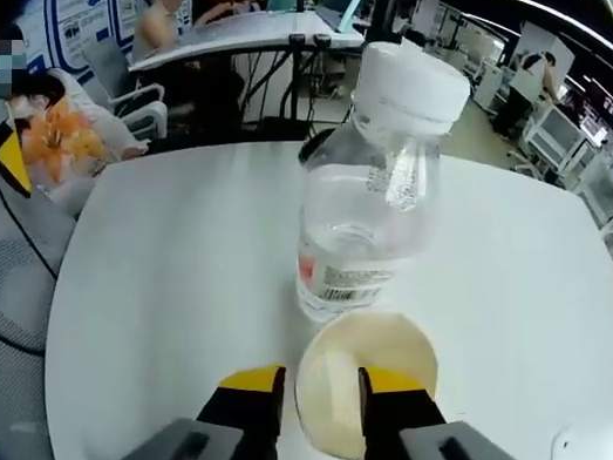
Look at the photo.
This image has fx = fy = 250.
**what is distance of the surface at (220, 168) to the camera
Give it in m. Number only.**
0.278

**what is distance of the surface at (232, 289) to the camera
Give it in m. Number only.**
0.193

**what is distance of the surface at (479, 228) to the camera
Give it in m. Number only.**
0.258

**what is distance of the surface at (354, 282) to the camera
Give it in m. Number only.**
0.107

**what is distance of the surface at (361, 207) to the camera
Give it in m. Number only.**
0.078

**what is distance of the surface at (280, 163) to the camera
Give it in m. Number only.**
0.287

